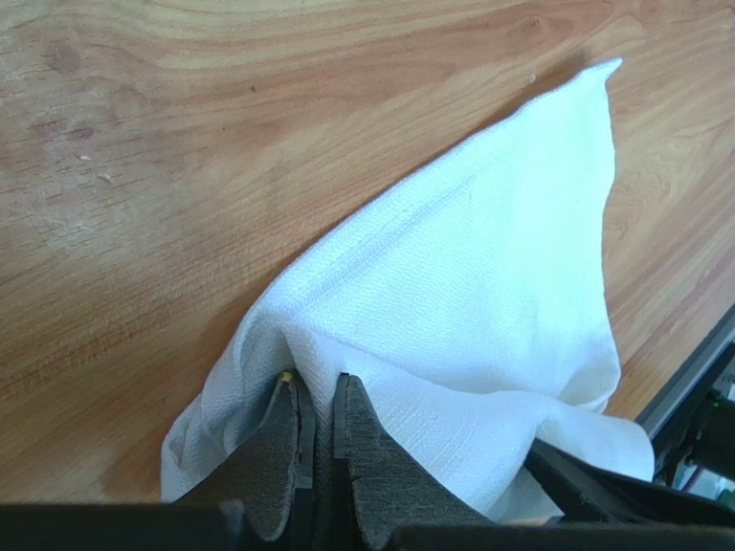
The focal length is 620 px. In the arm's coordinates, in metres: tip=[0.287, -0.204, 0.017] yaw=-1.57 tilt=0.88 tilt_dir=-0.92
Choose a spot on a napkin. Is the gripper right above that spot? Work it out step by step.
Napkin: pixel (485, 276)
Where the gripper would land: (292, 372)
Offset right in the image ~ 0.078 m
Offset up in the image ~ 0.008 m
Image right, in the arm's axes = (cos(yaw), sin(yaw)) = (cos(-1.57), sin(-1.57)) = (0.001, -1.000)
Image up, in the arm's axes = (-sin(yaw), cos(yaw)) = (1.000, 0.001)
Move = offset right * image right + offset up * image up = 0.078 * (0.001, -1.000) + 0.008 * (1.000, 0.001) = (0.008, -0.078) m
Target = tip + move = (0.287, -0.204) + (0.008, -0.078) = (0.295, -0.282) m
Distance to move = sqrt(0.008**2 + (-0.078)**2) = 0.078 m
Lined up (within 0.02 m)? 0.078 >= 0.02, so no
